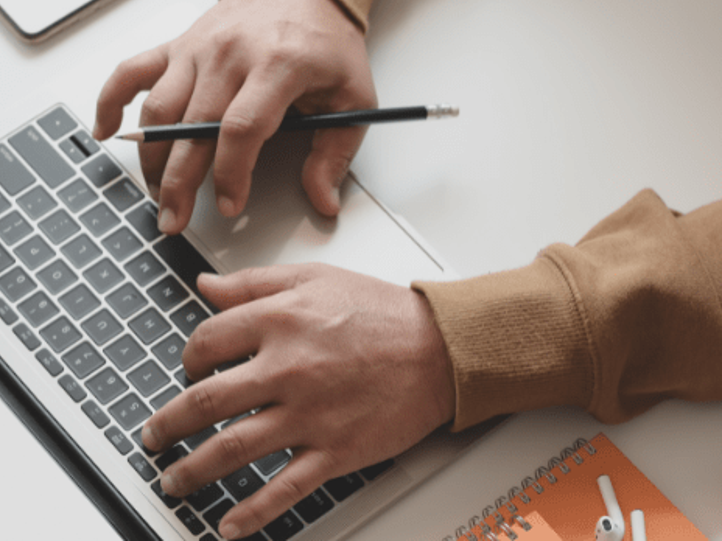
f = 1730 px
The real width of the ribbed sweater cuff at (x=512, y=341) is roughly 91 mm.
A string stretched from the black pencil at (x=297, y=123) to the ribbed sweater cuff at (x=512, y=341) would measure 180 mm.
The ribbed sweater cuff at (x=512, y=341) lies at roughly 853 mm from the camera.
Measured across, the black pencil comes to 7 mm.
